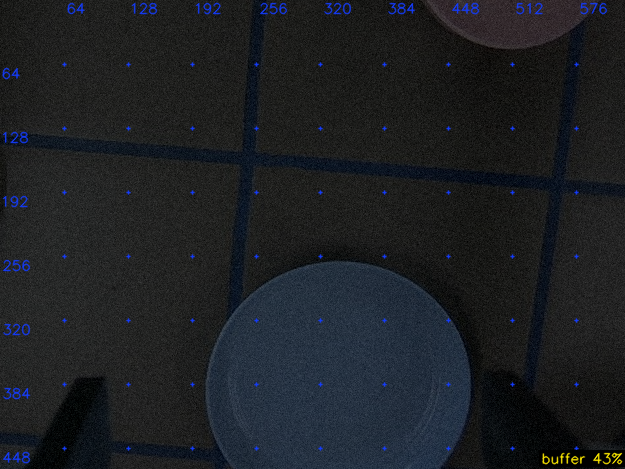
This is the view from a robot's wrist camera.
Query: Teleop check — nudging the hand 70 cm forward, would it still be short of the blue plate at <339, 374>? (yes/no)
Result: No
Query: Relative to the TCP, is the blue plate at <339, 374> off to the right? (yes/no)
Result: Yes
